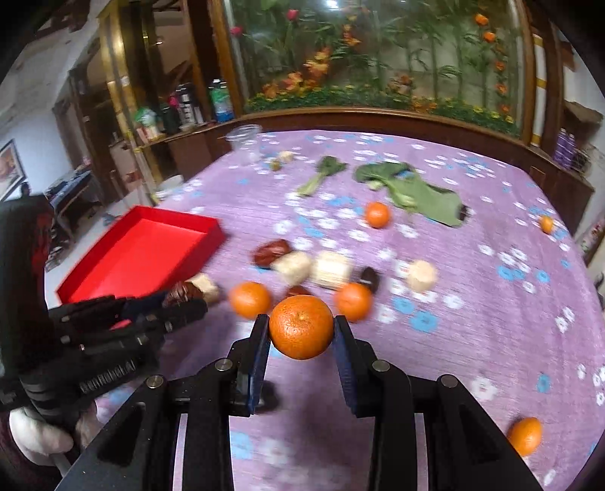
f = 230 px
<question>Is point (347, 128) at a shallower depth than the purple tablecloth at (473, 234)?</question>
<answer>no</answer>
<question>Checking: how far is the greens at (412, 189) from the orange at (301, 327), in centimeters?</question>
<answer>30.0 centimeters</answer>
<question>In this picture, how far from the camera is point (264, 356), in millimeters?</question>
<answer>97 millimeters</answer>
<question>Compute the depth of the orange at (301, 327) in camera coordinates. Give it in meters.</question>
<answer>0.105 meters</answer>
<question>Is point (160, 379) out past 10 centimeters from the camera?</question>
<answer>no</answer>
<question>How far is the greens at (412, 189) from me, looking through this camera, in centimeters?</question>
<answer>30.9 centimeters</answer>
